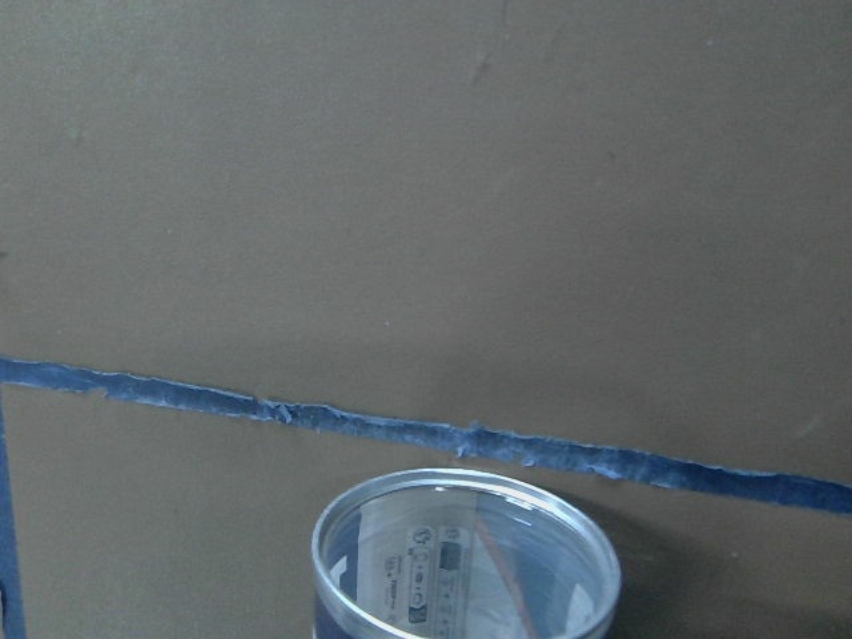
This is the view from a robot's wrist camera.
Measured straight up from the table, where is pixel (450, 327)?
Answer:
It's 0.0 cm up.
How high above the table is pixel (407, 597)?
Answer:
Its height is 1.7 cm.
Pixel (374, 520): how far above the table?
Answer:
Its height is 1.6 cm.
